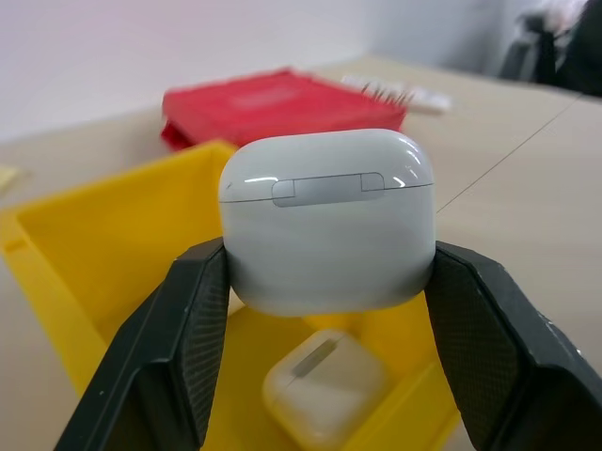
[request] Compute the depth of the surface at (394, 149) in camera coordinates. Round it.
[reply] 9 centimeters
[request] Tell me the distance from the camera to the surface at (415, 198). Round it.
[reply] 9 centimeters
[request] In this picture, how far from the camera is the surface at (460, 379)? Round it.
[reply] 7 centimeters
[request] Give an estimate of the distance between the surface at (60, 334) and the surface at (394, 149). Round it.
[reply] 12 centimeters
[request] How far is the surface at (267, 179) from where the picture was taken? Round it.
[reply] 9 centimeters
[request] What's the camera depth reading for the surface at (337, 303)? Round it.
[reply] 9 centimeters
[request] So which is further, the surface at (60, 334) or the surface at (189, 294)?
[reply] the surface at (60, 334)
